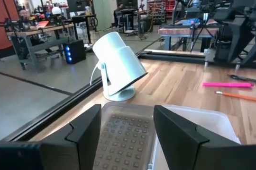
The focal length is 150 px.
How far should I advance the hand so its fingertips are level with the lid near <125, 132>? 187 mm.
